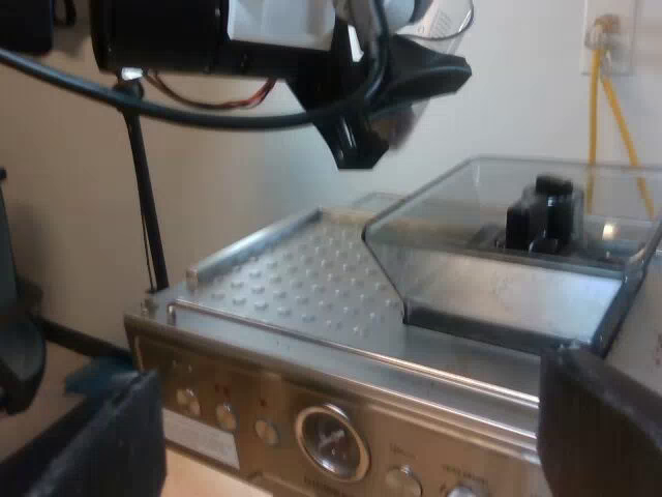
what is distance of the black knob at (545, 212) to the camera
Depth: 360 millimeters.
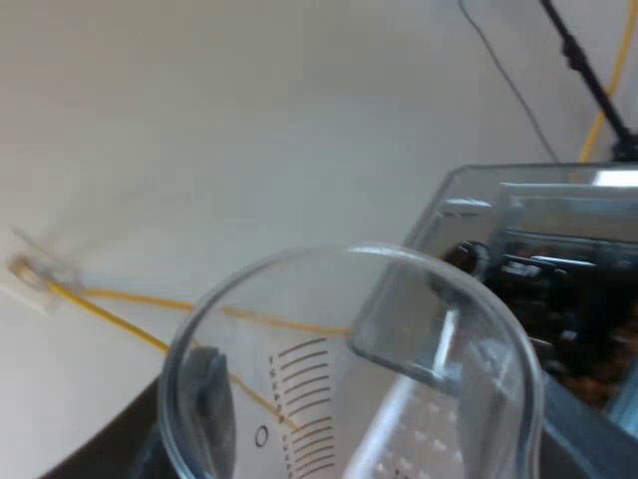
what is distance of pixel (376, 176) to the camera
Depth: 1128 millimeters.
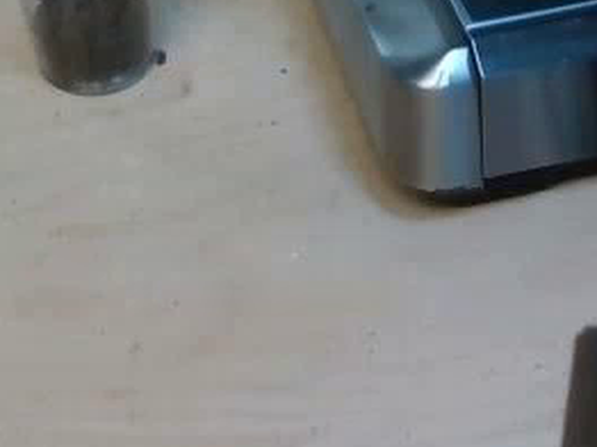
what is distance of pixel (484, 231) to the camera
Depth: 409 millimeters.
